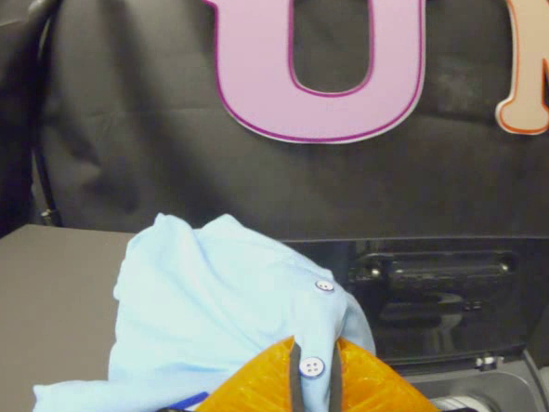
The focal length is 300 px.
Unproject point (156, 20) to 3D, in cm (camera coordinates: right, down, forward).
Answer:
(-19.9, -32.6, 36.2)

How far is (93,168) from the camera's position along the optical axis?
468 mm

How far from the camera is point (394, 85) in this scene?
1.115 ft

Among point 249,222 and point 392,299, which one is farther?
point 249,222

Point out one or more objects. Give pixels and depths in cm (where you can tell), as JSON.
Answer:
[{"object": "flat grey table", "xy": [12, 301]}, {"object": "small white button", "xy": [311, 366]}, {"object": "light blue shirt", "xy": [198, 320]}, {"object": "washing machine", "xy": [514, 408], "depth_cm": 22.2}]

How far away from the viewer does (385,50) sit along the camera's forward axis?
1.053 feet

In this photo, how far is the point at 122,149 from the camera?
0.45 meters

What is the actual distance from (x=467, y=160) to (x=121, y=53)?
565 millimetres

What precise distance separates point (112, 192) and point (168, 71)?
249mm

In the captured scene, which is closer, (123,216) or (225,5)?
(225,5)

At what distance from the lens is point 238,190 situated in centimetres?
45.2

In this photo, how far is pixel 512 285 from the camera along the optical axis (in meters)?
0.26

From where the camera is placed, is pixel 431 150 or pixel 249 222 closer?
pixel 431 150

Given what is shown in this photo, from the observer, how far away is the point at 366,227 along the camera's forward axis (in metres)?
0.44

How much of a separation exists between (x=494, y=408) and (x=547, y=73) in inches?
22.66

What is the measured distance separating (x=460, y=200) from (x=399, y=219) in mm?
99

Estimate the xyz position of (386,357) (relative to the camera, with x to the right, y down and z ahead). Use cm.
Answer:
(13.8, 22.5, 32.8)

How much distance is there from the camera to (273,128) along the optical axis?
40.3cm
